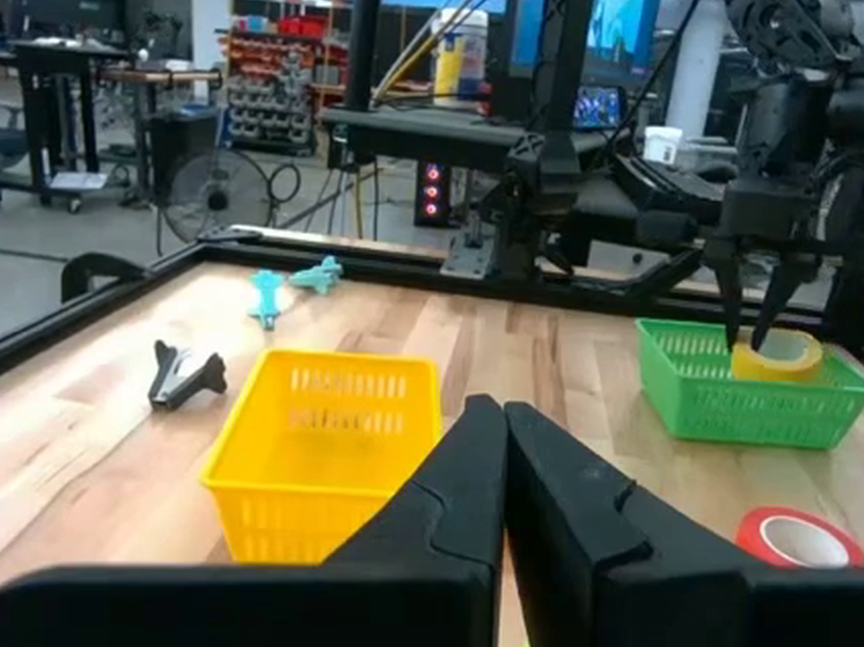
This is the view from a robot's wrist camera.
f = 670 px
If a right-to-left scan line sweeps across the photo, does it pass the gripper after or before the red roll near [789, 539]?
after

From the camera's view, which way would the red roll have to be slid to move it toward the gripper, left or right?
left

